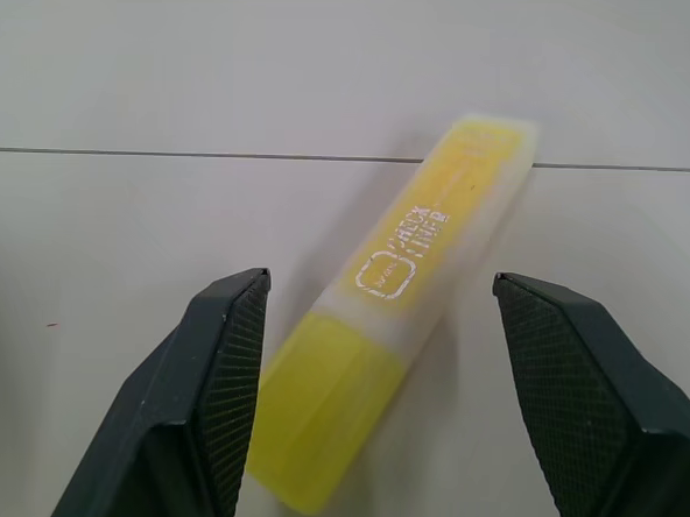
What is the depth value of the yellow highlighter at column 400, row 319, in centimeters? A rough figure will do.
11 centimeters
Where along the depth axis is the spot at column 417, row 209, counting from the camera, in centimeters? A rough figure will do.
13 centimeters
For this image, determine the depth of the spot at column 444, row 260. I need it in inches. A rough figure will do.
5 inches
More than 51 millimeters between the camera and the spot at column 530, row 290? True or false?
True
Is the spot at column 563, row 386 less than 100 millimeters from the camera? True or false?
True
